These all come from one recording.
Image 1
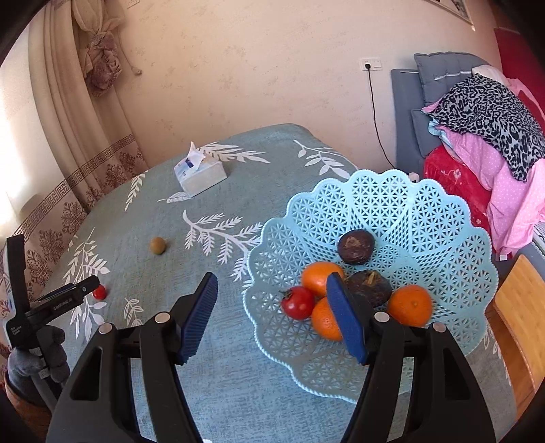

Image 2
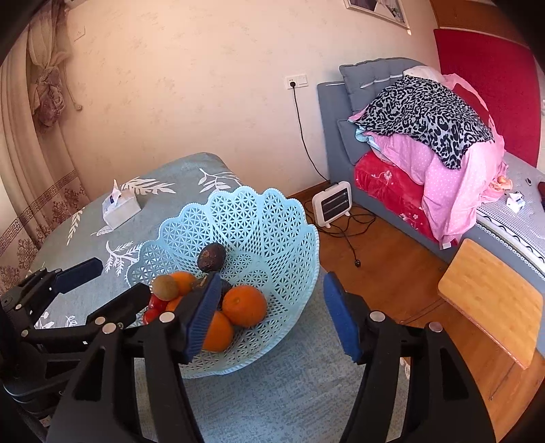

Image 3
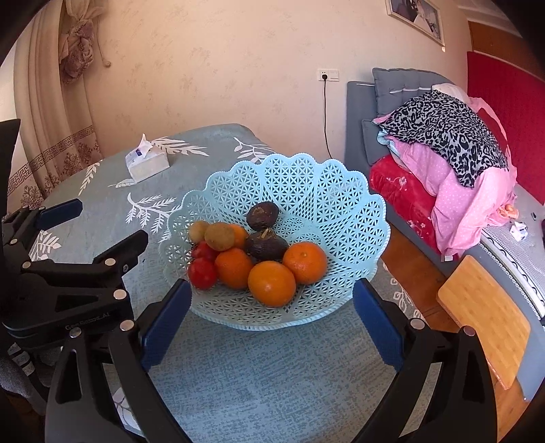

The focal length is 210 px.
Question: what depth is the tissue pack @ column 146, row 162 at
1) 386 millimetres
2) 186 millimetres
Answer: 1

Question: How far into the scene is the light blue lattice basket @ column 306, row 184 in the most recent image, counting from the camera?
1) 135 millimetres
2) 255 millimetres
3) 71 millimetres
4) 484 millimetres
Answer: 2

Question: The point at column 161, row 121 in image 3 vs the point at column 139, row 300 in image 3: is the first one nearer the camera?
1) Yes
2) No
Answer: 2

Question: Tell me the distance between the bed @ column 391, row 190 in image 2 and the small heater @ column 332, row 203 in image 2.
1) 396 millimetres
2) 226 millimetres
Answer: 1

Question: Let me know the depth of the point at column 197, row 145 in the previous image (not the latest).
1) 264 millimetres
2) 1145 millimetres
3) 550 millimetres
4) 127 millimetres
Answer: 2

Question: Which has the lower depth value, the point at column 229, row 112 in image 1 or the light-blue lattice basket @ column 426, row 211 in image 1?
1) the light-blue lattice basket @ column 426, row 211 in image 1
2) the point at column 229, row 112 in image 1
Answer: 1

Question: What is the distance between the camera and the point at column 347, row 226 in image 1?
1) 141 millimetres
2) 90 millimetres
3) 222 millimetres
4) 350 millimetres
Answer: 3

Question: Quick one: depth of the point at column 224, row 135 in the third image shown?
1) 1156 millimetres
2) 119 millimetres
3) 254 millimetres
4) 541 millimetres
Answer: 4

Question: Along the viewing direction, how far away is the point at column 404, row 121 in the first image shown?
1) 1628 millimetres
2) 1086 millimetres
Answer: 2

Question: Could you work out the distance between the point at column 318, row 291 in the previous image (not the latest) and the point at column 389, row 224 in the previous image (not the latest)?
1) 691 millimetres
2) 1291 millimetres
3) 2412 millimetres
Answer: 2

